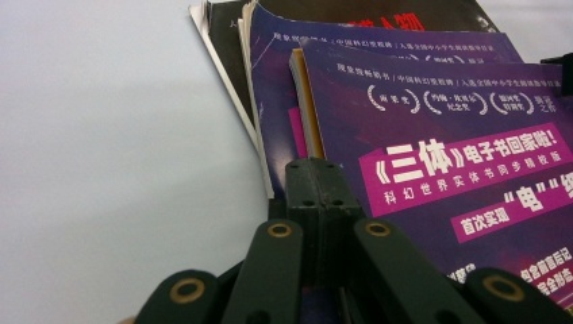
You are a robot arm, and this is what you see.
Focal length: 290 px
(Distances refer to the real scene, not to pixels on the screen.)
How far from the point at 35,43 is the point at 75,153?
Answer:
0.059 meters.
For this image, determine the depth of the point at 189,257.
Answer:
0.110 meters.
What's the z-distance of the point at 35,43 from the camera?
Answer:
0.130 meters.
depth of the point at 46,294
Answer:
0.094 meters.
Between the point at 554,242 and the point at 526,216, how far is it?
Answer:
0.015 meters.
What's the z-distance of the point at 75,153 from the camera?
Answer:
0.115 meters.
